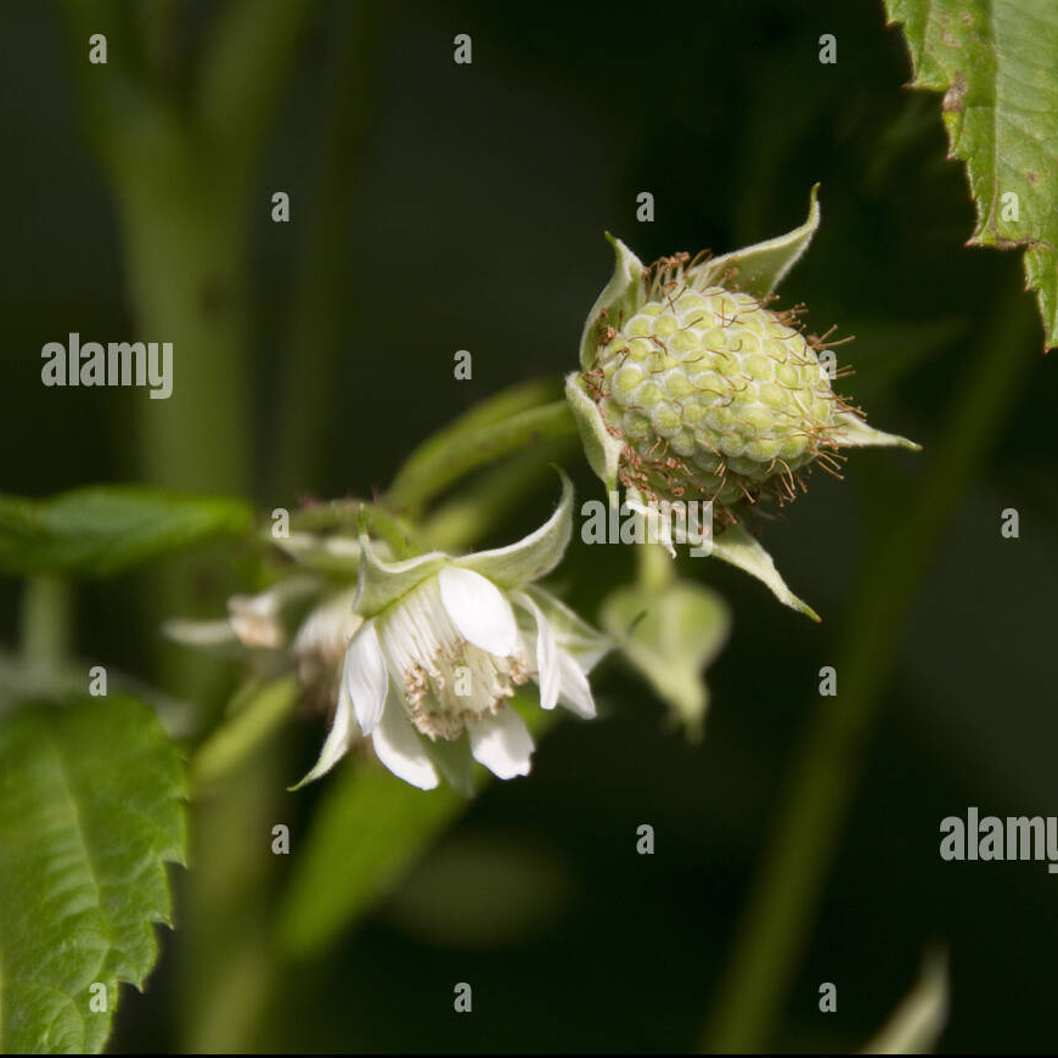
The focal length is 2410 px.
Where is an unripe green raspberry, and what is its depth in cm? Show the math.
Position in the image: (714, 395)
Opposite edges: (603, 326), (831, 462)
Size in pixels = √((831 − 603)² + (462 − 326)²) = 265 px
True size ≈ 1.4 cm
Distance from the camera = focal length × true size / size in pixels = 2410 × 1.4 / 265 = 12.7 cm
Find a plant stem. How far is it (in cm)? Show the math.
Position in the image: (864, 688)
Opposite edges: (725, 1050), (1016, 296)
Size in pixels = √((1016 − 725)² + (1050 − 296)²) = 808 px
True size ≈ 5.4 cm
Distance from the camera = focal length × true size / size in pixels = 2410 × 5.4 / 808 = 16.1 cm
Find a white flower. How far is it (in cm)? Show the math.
Position in the image: (459, 656)
Opposite edges: (298, 784), (569, 532)
Size in pixels = √((569 − 298)² + (784 − 532)²) = 370 px
True size ≈ 1.9 cm
Distance from the camera = focal length × true size / size in pixels = 2410 × 1.9 / 370 = 12.4 cm
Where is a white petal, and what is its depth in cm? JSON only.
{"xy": [366, 677], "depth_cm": 12.4}
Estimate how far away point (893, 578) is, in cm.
16.1
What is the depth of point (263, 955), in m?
0.159
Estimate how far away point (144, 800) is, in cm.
13.5
